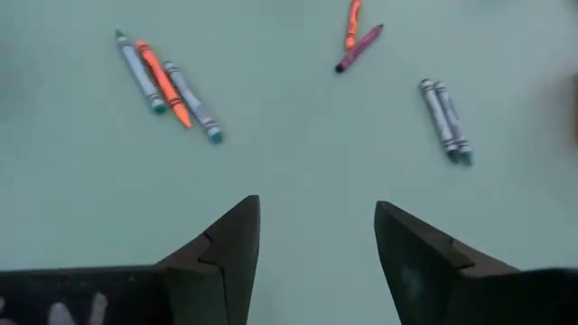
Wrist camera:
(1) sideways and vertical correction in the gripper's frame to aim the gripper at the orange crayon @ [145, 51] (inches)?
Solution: Left by 5.1 inches, then up by 2.3 inches
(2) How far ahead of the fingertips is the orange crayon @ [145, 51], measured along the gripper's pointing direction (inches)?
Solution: 6.2 inches
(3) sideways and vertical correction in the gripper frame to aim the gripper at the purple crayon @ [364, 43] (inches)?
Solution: Right by 2.4 inches, then up by 2.6 inches
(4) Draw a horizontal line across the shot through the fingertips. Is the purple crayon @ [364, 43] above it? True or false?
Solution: True
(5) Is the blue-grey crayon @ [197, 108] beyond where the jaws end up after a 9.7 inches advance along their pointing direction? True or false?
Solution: False
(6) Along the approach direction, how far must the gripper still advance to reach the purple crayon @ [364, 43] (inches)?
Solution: 8.8 inches
